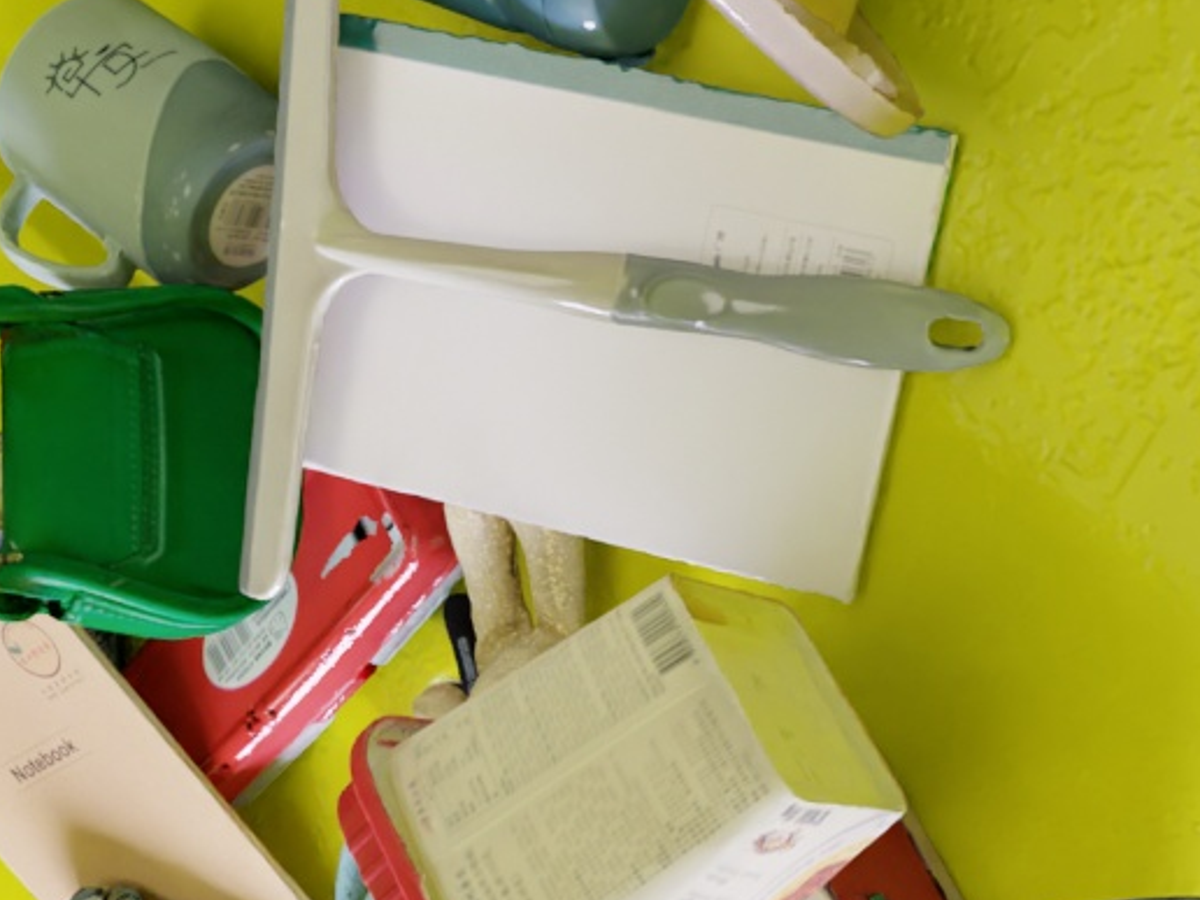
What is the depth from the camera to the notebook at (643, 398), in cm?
68.4
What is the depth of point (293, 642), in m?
0.817
